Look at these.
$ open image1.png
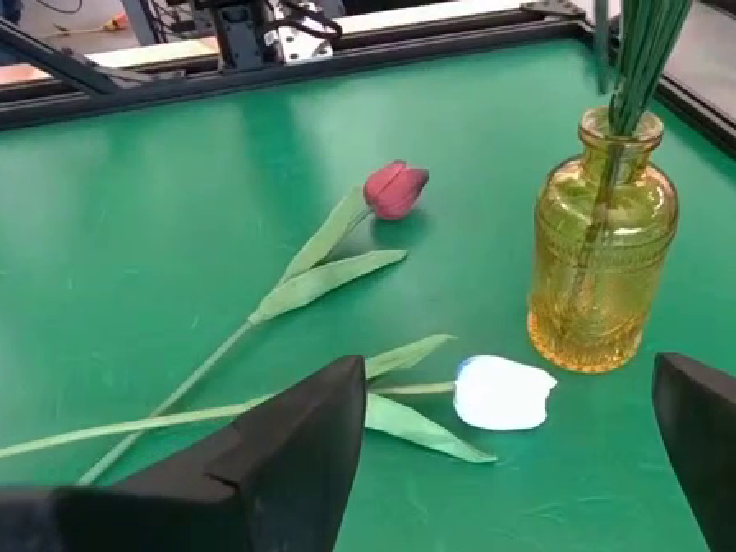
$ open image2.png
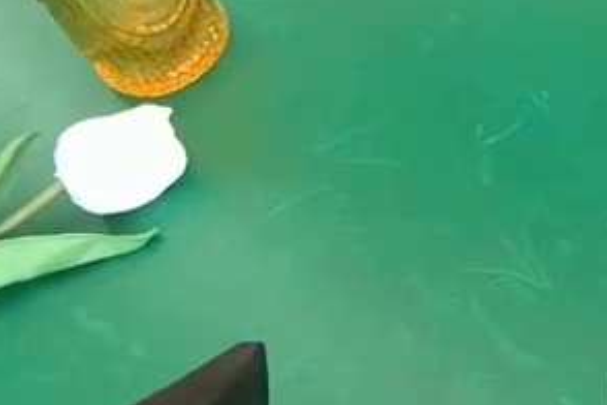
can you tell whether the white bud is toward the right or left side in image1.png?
right
